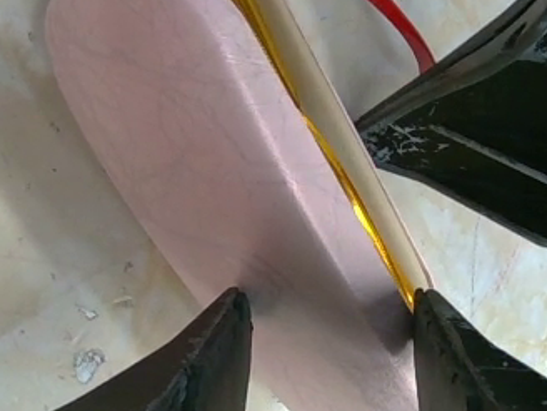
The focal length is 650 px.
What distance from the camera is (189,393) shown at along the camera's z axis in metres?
0.092

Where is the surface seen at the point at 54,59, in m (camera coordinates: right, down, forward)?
(-0.051, -0.034, 0.158)

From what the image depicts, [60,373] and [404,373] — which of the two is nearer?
[404,373]

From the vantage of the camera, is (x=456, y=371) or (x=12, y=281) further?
(x=12, y=281)

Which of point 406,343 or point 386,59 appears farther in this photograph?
point 386,59

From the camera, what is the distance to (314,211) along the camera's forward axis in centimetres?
13.2

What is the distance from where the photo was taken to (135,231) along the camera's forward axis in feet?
0.627

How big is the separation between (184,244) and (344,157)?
0.051 metres

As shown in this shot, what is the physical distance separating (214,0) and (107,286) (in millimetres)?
96

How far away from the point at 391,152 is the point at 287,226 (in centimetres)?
9.2

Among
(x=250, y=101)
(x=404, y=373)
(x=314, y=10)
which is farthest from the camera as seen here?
(x=314, y=10)

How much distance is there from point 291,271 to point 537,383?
0.207 ft

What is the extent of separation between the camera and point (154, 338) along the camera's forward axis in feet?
0.642

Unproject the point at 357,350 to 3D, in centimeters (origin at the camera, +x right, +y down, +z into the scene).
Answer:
(1.9, 3.3, 14.5)

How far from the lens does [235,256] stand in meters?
0.149

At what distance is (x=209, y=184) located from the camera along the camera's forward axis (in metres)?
0.141

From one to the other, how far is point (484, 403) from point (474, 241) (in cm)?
20.6

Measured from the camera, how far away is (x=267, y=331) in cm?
15.6

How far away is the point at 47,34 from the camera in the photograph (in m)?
0.152

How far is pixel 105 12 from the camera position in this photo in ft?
0.438

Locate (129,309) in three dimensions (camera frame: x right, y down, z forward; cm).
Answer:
(-4.1, 3.0, 19.1)

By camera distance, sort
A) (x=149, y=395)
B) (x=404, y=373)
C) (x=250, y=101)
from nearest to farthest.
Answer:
1. (x=149, y=395)
2. (x=250, y=101)
3. (x=404, y=373)

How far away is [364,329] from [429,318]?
0.068 ft
